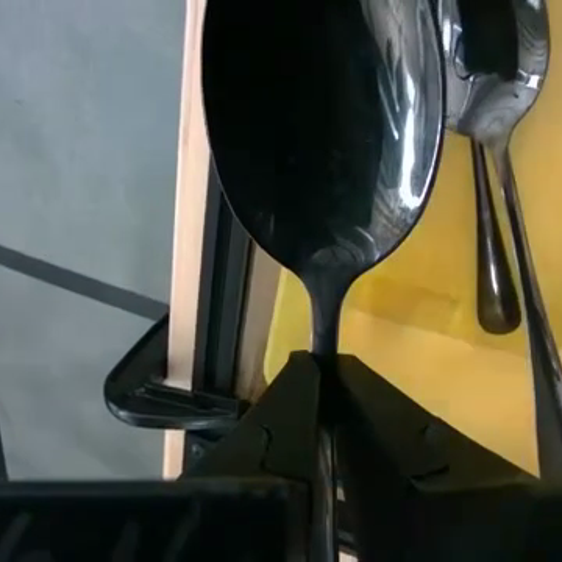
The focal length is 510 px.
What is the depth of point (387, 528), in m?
0.067
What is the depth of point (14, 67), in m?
1.170
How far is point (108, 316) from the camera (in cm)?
145.8
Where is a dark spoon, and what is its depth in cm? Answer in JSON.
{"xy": [325, 83], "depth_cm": 8.8}
